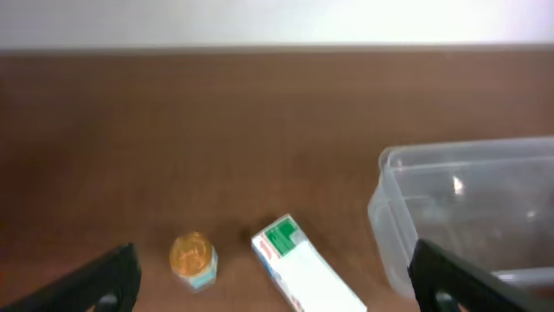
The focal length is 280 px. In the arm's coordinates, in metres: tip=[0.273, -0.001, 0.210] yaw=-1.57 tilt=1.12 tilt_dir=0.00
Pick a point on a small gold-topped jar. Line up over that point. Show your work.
Small gold-topped jar: at (191, 258)
Spot straight below the gripper: below the picture
Gap right in the picture ≈ -0.079 m
Gap up in the picture ≈ 0.055 m
Picture right, in the arm's axes = (cos(yaw), sin(yaw)) = (cos(-1.57), sin(-1.57)) = (0.001, -1.000)
Picture up, in the arm's axes = (-sin(yaw), cos(yaw)) = (1.000, 0.001)
Move = gap right × picture right + gap up × picture up = -0.079 × (0.001, -1.000) + 0.055 × (1.000, 0.001) = (0.055, 0.079) m
New position = tip + move = (0.273, -0.001) + (0.055, 0.079) = (0.328, 0.078) m
Distance to move = √(0.055² + 0.079²) = 0.096 m
Lined up before moving (within 0.02 m)? 0.096 ≥ 0.02, so no
